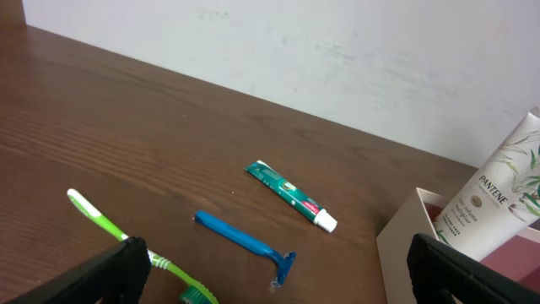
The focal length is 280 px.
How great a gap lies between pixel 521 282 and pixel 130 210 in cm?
48.1

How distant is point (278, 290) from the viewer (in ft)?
0.858

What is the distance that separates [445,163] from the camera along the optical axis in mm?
627

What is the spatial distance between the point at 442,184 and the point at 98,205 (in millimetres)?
576

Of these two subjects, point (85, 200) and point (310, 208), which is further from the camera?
point (310, 208)

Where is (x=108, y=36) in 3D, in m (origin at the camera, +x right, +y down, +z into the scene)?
(-0.347, -0.246, 0.574)

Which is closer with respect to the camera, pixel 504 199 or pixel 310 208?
pixel 504 199

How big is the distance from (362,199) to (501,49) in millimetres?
411

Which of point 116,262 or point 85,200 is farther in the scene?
point 85,200

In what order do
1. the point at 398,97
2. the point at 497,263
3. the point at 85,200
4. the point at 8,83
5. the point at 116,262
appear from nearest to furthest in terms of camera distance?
the point at 116,262 → the point at 85,200 → the point at 497,263 → the point at 8,83 → the point at 398,97

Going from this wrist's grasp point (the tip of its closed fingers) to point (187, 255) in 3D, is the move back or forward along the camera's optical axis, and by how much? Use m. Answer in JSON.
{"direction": "forward", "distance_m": 0.168}

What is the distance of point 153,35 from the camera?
1.849 feet

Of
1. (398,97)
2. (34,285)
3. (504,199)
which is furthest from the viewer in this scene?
(398,97)

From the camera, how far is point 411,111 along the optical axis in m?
0.597

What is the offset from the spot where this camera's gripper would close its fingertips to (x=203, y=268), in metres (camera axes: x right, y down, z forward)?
(-0.064, 0.075, 0.162)

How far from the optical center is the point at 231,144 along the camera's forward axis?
0.438 metres

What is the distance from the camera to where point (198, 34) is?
554 millimetres

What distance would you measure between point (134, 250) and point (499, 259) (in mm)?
423

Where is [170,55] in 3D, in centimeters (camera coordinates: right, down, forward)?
(-21.9, -20.8, 58.2)

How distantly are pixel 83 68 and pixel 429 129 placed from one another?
0.718 metres

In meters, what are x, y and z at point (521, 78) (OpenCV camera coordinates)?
(0.494, -0.147, 0.539)

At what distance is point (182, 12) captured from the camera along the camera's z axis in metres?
0.534

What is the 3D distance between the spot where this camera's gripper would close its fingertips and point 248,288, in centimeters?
18.5

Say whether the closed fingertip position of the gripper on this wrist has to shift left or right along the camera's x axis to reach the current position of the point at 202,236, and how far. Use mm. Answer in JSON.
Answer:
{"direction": "left", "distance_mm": 72}

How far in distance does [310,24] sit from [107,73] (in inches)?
15.48

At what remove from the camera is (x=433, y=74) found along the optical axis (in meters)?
0.551

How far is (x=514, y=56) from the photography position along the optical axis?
0.519m
